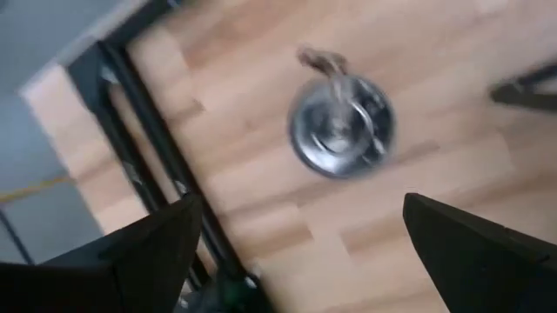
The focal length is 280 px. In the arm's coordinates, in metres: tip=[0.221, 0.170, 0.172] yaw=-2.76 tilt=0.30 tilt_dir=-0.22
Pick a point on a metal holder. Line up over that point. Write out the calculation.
Metal holder: pixel (341, 130)
Going straight down, the gripper lands at: (329, 160)
Gap right in the image ≈ 0.008 m
Gap up in the image ≈ 0.023 m
Image right, in the arm's axes = (cos(yaw), sin(yaw)) = (cos(-2.76), sin(-2.76)) = (-0.928, -0.372)
Image up, in the arm's axes = (-sin(yaw), cos(yaw)) = (0.372, -0.928)
Move = gap right × image right + gap up × image up = 0.008 × (-0.928, -0.372) + 0.023 × (0.372, -0.928) = (0.001, -0.024) m
New position = tip + move = (0.221, 0.170) + (0.001, -0.024) = (0.222, 0.146) m
Length of the move = √(0.001² + (-0.024)²) = 0.024 m
Lined up before moving (within 0.02 m)? 0.024 ≥ 0.02, so no
